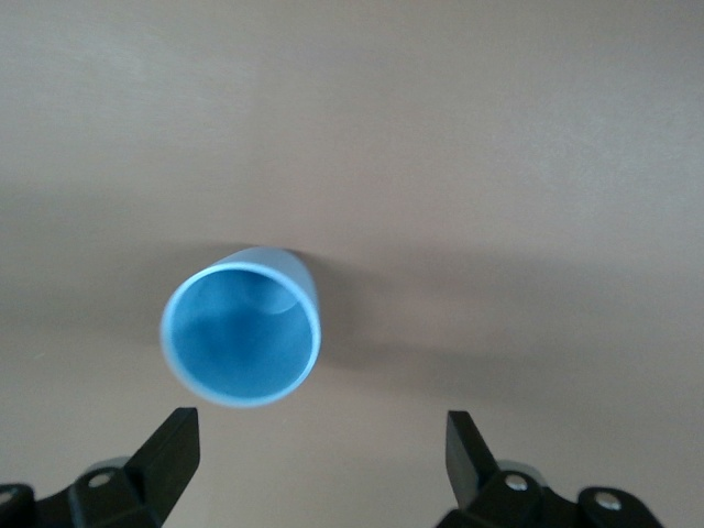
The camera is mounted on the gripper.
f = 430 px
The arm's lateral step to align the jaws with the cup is seven centimetres left.
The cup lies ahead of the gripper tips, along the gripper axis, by fourteen centimetres.
